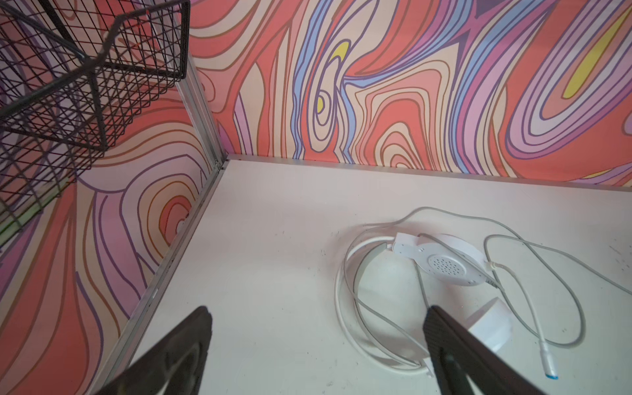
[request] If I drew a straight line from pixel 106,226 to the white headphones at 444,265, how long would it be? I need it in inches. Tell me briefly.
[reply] Measured point to point, pixel 106,226 and the white headphones at 444,265 are 20.0 in apart.
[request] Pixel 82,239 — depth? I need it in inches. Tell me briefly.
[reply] The camera is separated from pixel 82,239 by 11.6 in.
